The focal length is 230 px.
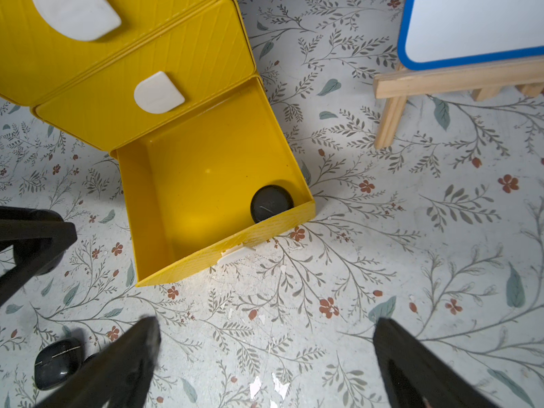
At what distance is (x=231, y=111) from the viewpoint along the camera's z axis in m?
0.320

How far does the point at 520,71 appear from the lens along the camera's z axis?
0.551 ft

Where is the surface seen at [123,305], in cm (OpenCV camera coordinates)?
(-18.9, 12.0, 29.0)

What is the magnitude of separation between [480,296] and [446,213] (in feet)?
0.246

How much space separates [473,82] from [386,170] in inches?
3.95

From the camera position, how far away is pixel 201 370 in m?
0.249

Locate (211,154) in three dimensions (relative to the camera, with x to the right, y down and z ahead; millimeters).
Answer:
(-83, -64, 311)

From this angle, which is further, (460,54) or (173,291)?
(173,291)

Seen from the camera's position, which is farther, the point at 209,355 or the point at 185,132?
the point at 185,132

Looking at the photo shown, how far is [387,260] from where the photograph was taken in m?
0.236

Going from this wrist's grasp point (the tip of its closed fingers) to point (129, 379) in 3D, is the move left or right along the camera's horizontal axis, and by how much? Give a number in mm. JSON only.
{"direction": "left", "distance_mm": 49}

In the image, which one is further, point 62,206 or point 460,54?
point 62,206

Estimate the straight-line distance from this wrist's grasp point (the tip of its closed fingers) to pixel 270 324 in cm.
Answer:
16.5

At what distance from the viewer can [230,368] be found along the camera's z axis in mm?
243

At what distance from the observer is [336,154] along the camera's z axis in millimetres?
276

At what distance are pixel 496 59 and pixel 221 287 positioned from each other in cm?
31.6

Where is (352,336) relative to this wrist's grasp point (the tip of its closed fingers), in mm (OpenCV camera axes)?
(79, 71, 130)

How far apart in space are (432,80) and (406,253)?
14.7 centimetres

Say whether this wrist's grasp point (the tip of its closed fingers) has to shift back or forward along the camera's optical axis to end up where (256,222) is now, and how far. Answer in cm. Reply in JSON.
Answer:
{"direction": "forward", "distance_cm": 16.2}

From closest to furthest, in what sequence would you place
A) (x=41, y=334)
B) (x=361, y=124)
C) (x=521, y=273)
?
(x=521, y=273) < (x=361, y=124) < (x=41, y=334)

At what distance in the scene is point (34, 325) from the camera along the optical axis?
1.024ft

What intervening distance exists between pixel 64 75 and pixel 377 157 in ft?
0.978

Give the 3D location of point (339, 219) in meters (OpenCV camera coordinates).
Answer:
(0.075, 0.016, 0.256)

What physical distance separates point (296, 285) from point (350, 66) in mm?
270

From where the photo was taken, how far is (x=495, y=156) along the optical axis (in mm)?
237

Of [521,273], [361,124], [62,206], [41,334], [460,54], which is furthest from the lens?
[62,206]

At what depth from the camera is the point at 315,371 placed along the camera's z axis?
226mm
